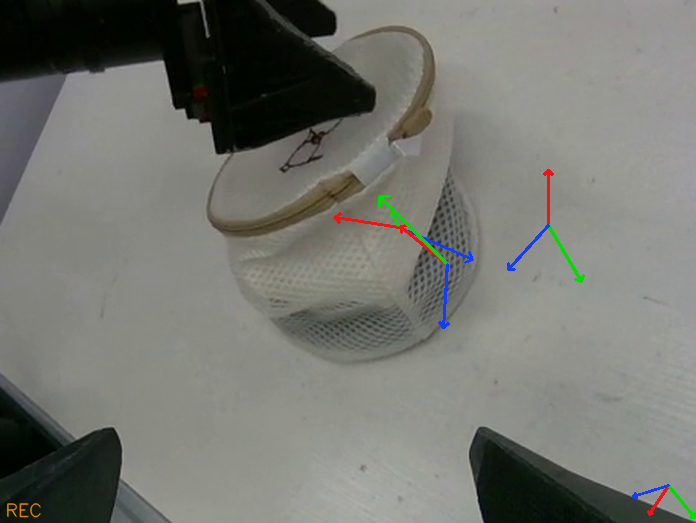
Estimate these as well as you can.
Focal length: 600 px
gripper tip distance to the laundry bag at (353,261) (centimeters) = 19
